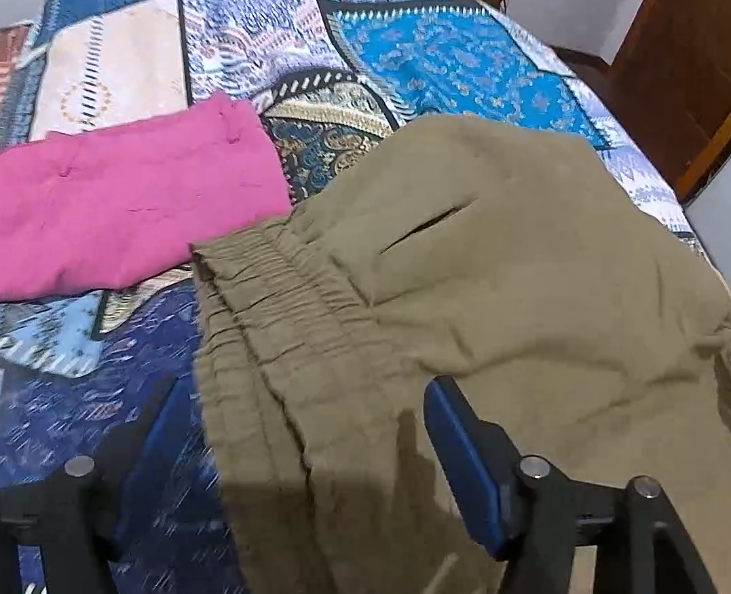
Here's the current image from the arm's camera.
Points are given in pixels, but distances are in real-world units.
- Distance between pixel <319, 256> and pixel <171, 545> please
Reply in plain English.
- A string stretched from pixel <319, 256> to pixel <171, 545> would measure 137 millimetres.
- What's farther from the viewpoint: pixel <319, 256> or pixel <210, 492>? Reply in plain English.
- Of pixel <319, 256> and pixel <210, 492>, the camera is farther from pixel <319, 256>.
- Can you tell how far pixel <87, 311> is from the camera? Reply in plain English.
- Pixel <87, 311> lies at roughly 230 millimetres from the camera.
- What distance is pixel <423, 185> from the camera at? Reply in plain English.
- Pixel <423, 185> lies at roughly 209 millimetres from the camera.
